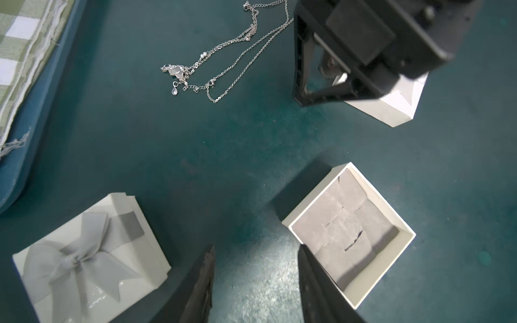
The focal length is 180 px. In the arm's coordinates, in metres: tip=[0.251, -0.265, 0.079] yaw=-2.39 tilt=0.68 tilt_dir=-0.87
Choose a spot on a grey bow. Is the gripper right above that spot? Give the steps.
Grey bow: pixel (92, 260)
Going straight down, the gripper lands at: (252, 232)
Gap right in the picture ≈ -0.109 m
Gap up in the picture ≈ -0.009 m
Picture right, in the arm's axes = (cos(yaw), sin(yaw)) = (cos(-2.39), sin(-2.39)) = (-0.731, -0.683)
Picture up, in the arm's axes = (-sin(yaw), cos(yaw)) = (0.683, -0.731)
Move = gap right × picture right + gap up × picture up = -0.109 × (-0.731, -0.683) + (-0.009) × (0.683, -0.731) = (0.074, 0.081) m
New position = tip + move = (0.251, -0.265) + (0.074, 0.081) = (0.325, -0.184) m
Distance to move = √(0.074² + 0.081²) = 0.110 m
Lined up (within 0.02 m)? 0.110 ≥ 0.02, so no
